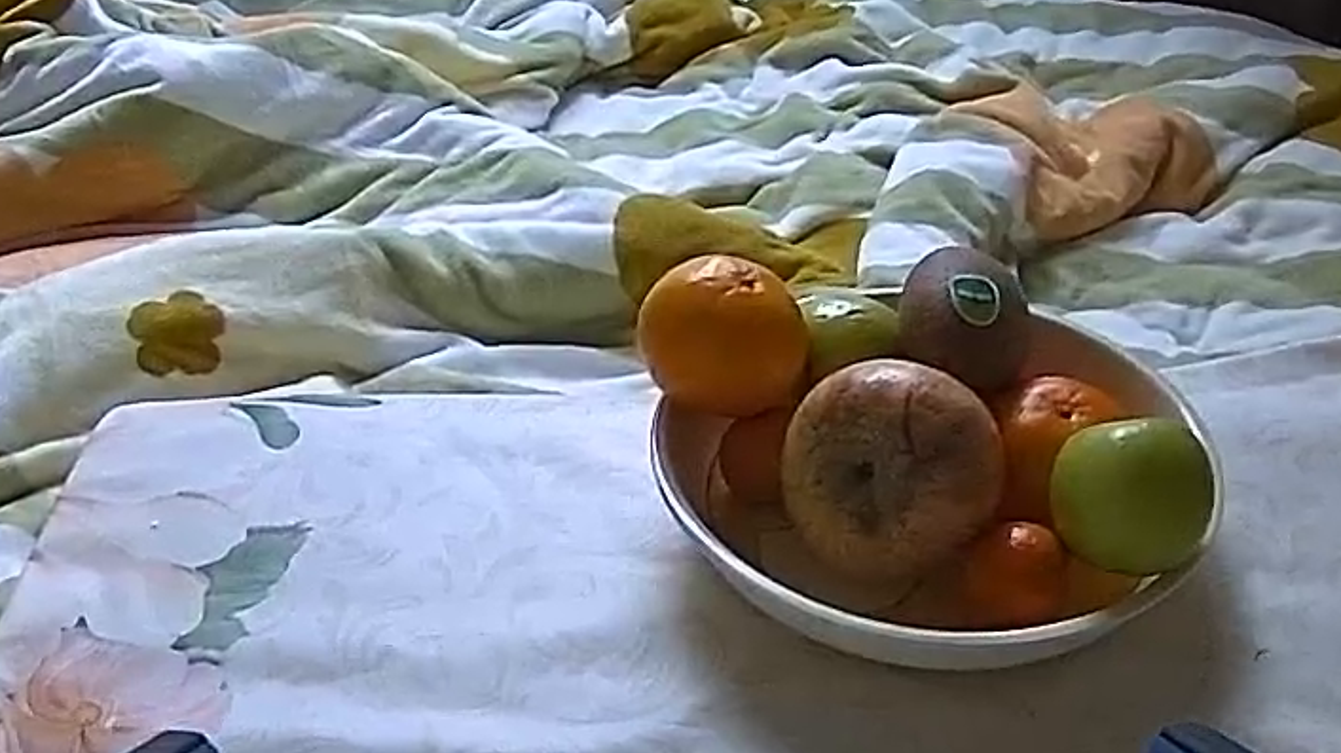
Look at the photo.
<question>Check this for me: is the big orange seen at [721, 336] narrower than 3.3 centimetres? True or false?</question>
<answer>false</answer>
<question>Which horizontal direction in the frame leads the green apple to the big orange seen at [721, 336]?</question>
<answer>left</answer>
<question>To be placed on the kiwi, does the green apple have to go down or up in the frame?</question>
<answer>up</answer>
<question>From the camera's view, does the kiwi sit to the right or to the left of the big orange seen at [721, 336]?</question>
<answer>right</answer>
